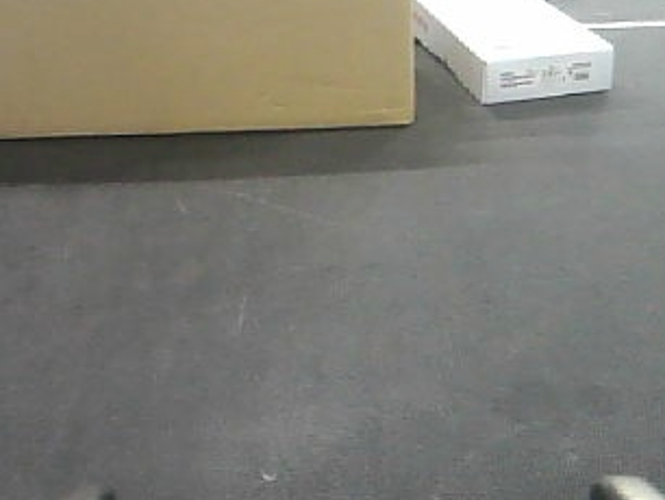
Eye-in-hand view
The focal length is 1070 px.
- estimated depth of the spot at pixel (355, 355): 0.65 meters.
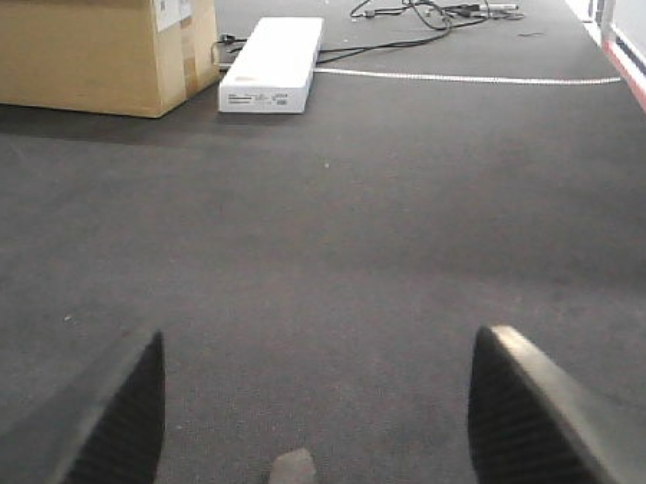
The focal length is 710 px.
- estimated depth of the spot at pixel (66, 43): 1.08 meters.
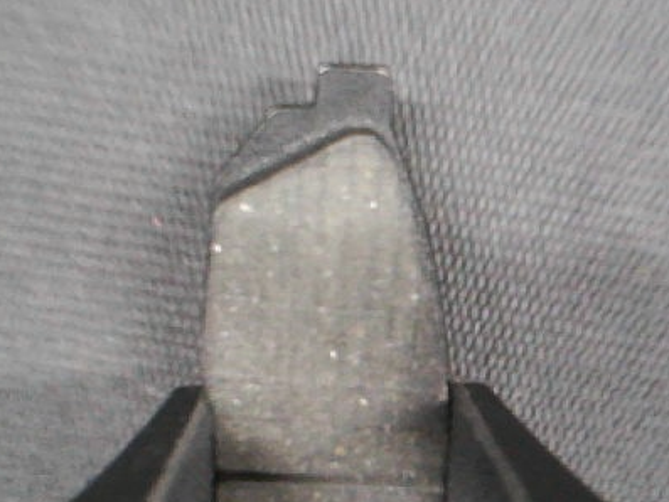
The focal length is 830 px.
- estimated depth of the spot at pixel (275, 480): 0.11 meters.
